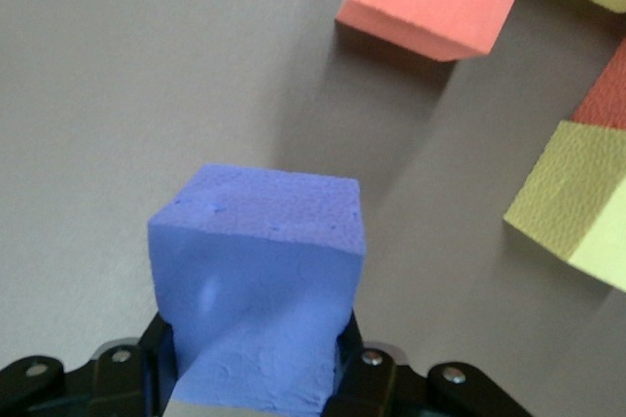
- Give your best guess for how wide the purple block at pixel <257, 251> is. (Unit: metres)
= 0.06
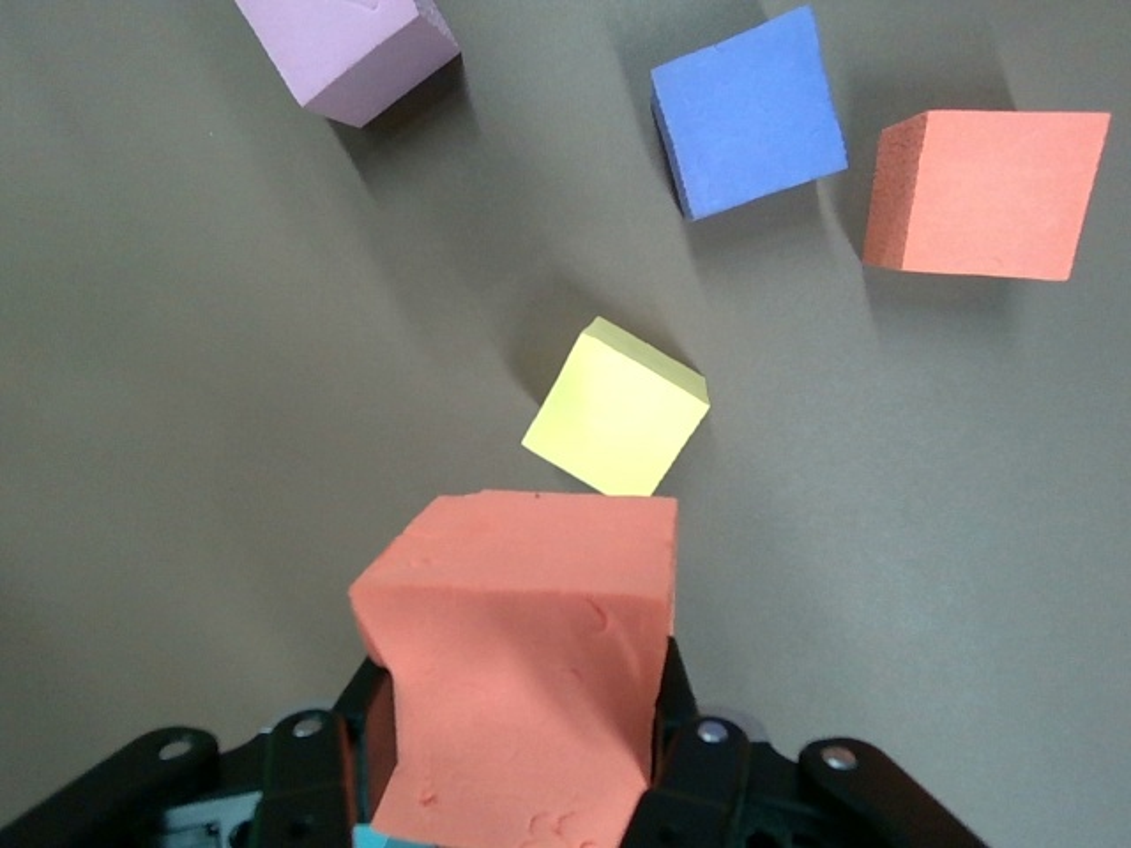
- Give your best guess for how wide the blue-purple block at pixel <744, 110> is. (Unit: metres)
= 0.06
